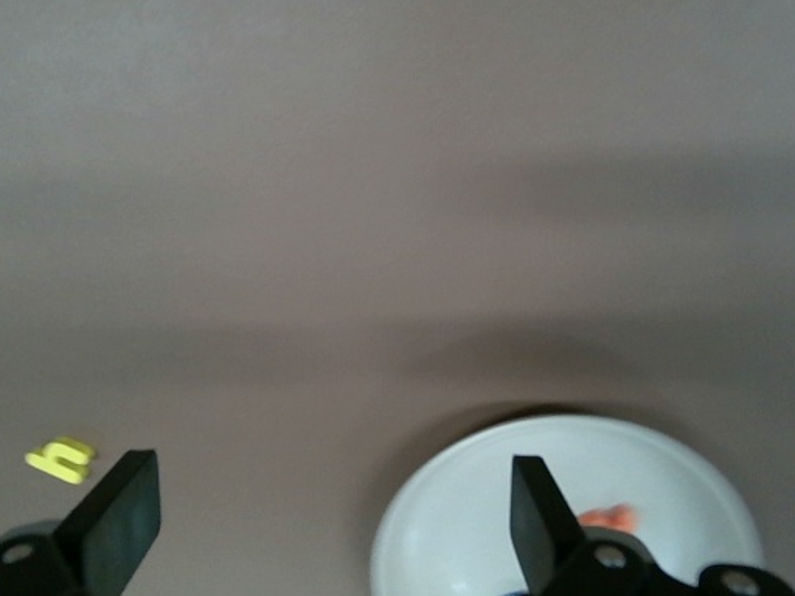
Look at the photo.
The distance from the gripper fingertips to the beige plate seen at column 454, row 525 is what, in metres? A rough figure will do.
0.21 m.
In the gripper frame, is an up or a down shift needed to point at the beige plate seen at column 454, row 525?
Down.
